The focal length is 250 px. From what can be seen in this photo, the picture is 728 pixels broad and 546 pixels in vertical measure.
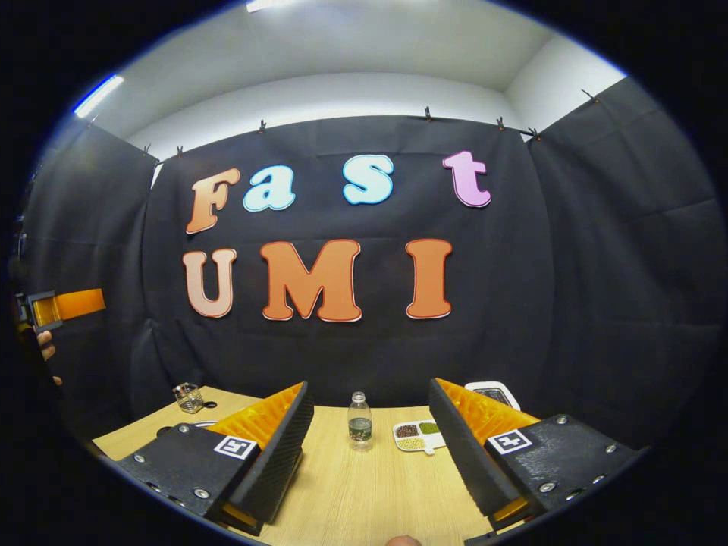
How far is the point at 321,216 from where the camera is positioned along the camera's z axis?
0.831 m

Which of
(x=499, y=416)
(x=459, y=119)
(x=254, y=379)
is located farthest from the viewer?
(x=459, y=119)

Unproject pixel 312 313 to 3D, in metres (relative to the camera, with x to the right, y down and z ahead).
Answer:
(-0.174, 0.155, 0.803)

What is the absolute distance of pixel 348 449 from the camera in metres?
0.485

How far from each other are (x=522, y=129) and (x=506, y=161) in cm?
51.5

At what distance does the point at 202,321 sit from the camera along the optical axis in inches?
32.02

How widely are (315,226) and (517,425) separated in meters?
0.832

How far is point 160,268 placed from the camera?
78.4 cm

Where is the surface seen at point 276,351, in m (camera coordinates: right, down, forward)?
(-0.315, 0.317, 0.794)

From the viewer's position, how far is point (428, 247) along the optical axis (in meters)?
0.832

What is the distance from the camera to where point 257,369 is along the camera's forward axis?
2.593 ft

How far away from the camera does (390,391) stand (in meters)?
0.796

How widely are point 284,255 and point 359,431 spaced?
0.655m

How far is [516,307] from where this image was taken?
0.798 m

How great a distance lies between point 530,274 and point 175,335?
5.016 feet

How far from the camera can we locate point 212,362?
0.795 m

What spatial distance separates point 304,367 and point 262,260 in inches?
18.04

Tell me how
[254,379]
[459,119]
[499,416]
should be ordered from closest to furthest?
[499,416]
[254,379]
[459,119]

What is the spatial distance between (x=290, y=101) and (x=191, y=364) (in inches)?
65.51

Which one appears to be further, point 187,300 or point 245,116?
point 245,116

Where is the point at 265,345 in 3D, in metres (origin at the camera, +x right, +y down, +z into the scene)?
(-0.359, 0.295, 0.795)

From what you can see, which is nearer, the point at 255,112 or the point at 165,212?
the point at 165,212

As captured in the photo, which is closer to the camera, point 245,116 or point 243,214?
point 243,214
